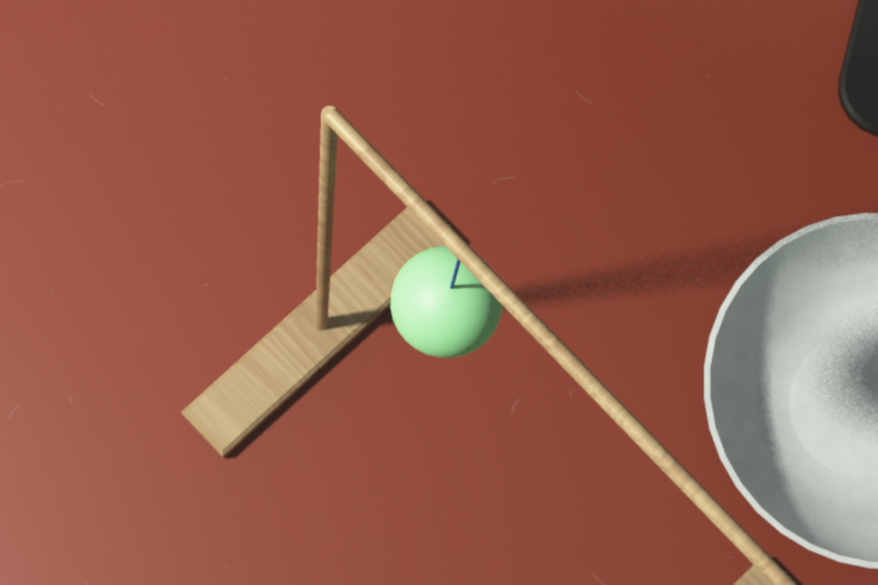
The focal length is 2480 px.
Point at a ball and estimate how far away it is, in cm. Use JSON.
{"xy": [441, 306], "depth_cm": 92.2}
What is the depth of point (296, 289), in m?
1.242
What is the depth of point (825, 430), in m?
1.237
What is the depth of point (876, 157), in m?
1.274
